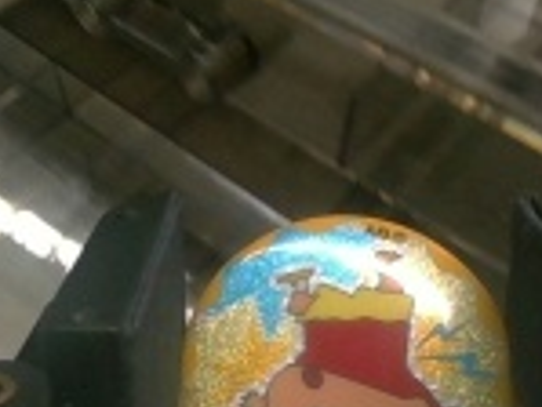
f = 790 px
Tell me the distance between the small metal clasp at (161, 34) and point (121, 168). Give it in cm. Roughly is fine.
9 centimetres

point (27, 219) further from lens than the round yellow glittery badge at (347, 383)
Yes

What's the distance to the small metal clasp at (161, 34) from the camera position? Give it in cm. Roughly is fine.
14 centimetres

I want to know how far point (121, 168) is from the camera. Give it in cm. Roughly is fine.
22 centimetres

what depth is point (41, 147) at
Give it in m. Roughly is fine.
0.23 metres

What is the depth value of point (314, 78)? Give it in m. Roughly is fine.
0.13 metres

